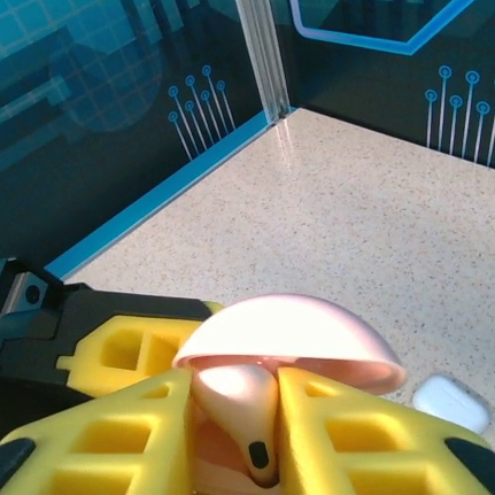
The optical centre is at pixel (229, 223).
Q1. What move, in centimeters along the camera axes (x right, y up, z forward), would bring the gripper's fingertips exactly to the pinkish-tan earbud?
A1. (0.0, 0.3, -1.2)

